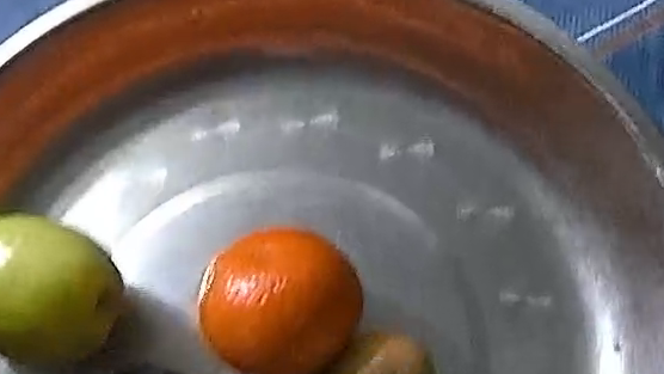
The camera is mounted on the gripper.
Question: In pixel coordinates, is x of the green fruit at (22, 282) minus x of the orange at (280, 304) negative or positive?
Answer: negative

Question: Seen from the camera, does reaching the orange at (280, 304) from its right put the hand between the green fruit at (22, 282) and the orange at (280, 304)?
Answer: no

